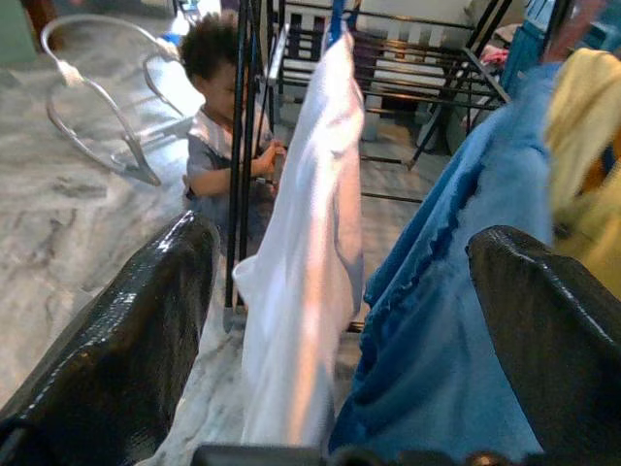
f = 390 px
### In terms of distance from the camera, by what margin does point (24, 330) exceed point (135, 285)?
82.5 cm.

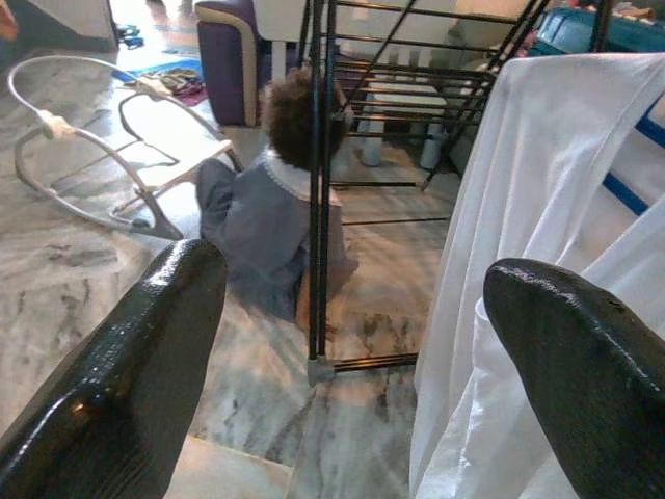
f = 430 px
### In terms of distance from the camera, by what margin does point (570, 141) exceed point (582, 392)?
27.4 cm.

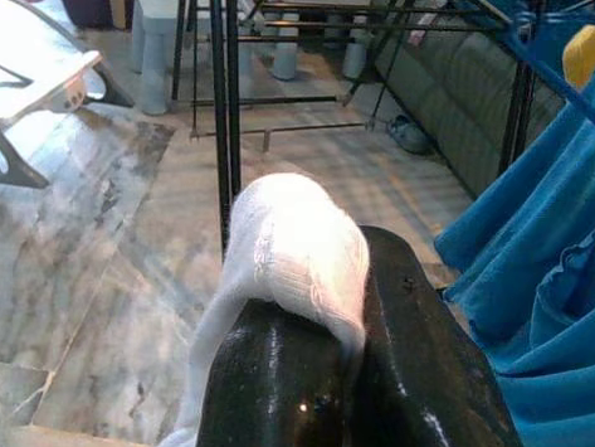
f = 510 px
### In terms of distance from the camera, by what margin does point (20, 117) exceed point (72, 362)?
16.8 cm.

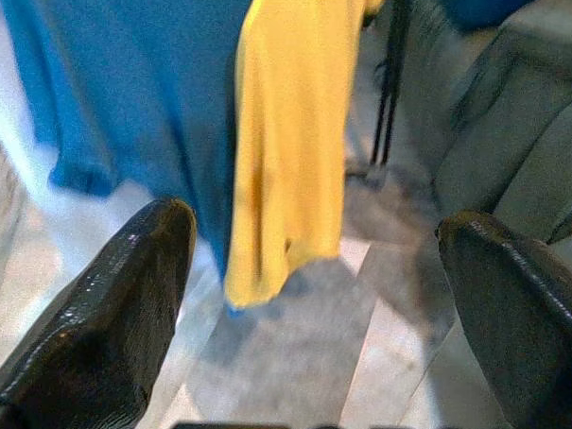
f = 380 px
### In terms of distance from the camera, by what margin does point (441, 42) exceed point (173, 205)?
76.0 cm.

